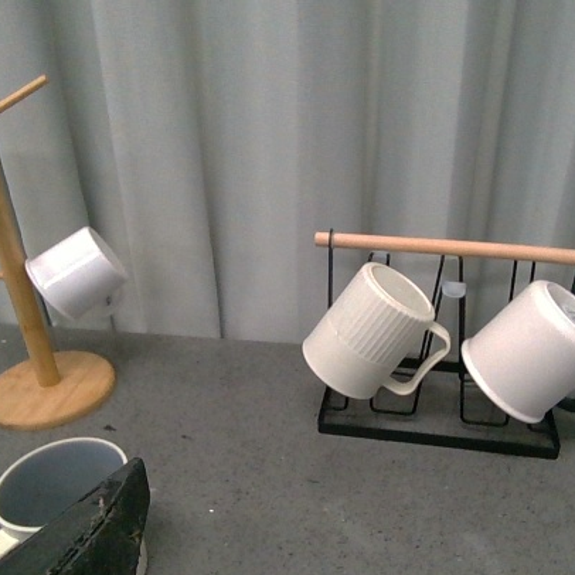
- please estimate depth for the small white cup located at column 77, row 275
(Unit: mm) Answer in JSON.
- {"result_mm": 523}
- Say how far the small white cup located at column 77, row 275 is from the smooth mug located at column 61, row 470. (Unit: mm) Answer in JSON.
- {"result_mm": 206}
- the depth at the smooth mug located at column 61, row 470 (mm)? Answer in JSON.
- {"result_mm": 393}
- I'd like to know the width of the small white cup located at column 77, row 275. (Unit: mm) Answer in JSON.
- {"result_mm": 75}
